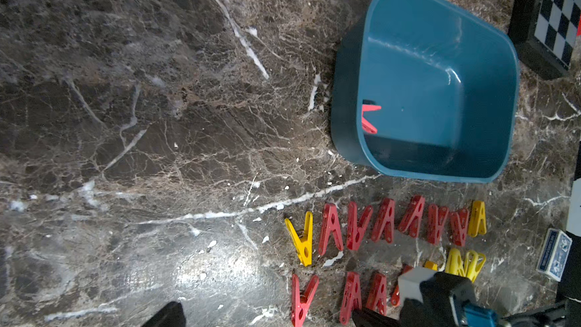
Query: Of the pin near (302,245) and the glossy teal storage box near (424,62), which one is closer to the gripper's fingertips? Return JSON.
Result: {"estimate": "pin"}
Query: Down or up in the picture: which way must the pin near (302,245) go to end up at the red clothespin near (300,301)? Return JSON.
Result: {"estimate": "down"}
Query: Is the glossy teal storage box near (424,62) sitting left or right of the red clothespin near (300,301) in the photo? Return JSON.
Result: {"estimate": "right"}
